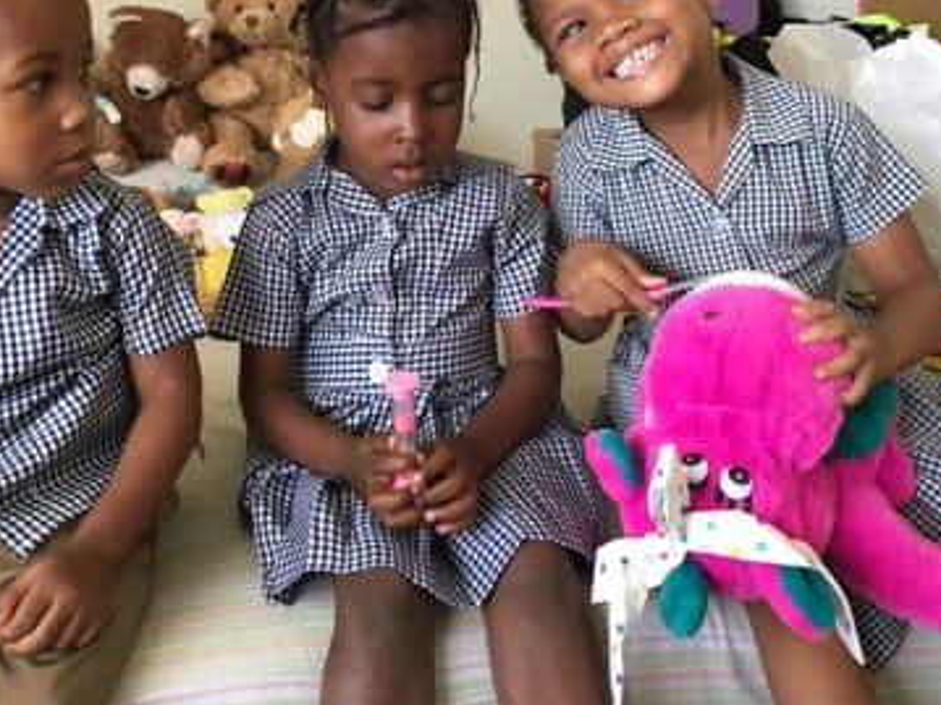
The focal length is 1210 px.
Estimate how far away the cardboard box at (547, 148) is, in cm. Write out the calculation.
Opposite edges: (547, 127), (547, 175)
Actual span ≈ 9.0 cm
Apparent span = 175 - 127 = 48 px
Depth = focal length × actual span / apparent span = 1210 × 9.0 / 48 = 226.9 cm
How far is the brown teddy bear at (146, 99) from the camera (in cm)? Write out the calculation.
Opposite edges: (126, 6), (126, 172)
Actual span ≈ 29.9 cm
Apparent span = 172 - 6 = 166 px
Depth = focal length × actual span / apparent span = 1210 × 29.9 / 166 = 217.9 cm
